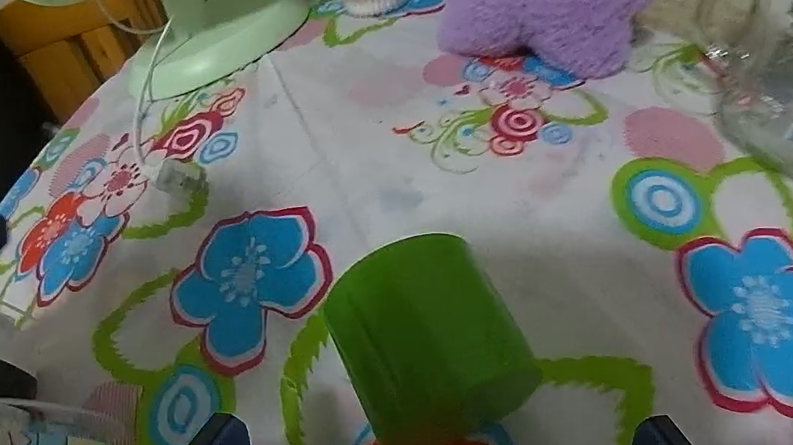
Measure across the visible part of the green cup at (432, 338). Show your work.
Real size: about 4.6 cm
Edges: (349, 377), (505, 305)
Size in pixels = sqrt((505 - 349)^2 + (377 - 305)^2) = 172 px
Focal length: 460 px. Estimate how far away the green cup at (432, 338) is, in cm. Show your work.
Distance = focal length * real size / size in pixels = 460 * 4.6 / 172 = 12.3 cm
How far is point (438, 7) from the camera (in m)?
0.312
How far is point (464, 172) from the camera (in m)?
0.206
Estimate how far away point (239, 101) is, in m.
0.265
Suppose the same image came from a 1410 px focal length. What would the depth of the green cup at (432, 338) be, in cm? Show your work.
Distance = focal length * real size / size in pixels = 1410 * 4.6 / 172 = 37.7 cm
